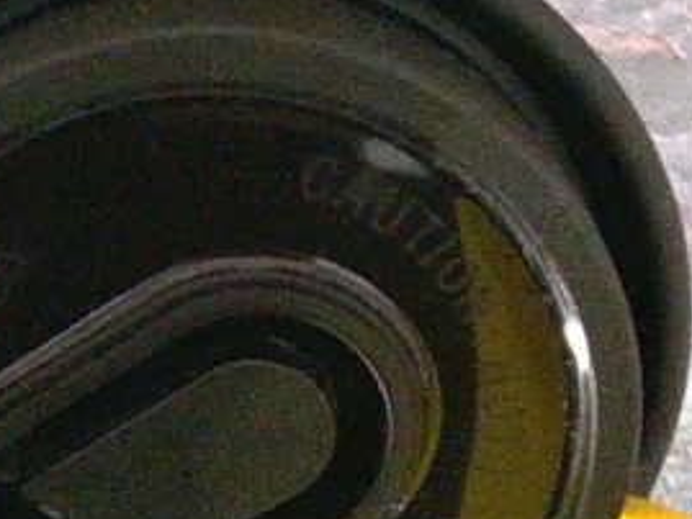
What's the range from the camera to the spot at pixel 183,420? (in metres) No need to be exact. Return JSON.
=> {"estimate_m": 0.08}
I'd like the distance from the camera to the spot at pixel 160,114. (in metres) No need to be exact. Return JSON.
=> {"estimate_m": 0.07}
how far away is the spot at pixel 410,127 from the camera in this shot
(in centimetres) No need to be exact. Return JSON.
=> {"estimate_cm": 8}
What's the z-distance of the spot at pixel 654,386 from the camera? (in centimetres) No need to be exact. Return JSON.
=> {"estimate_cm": 10}
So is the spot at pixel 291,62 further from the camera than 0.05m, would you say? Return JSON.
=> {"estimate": true}
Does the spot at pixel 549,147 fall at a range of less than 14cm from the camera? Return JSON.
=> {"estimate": true}
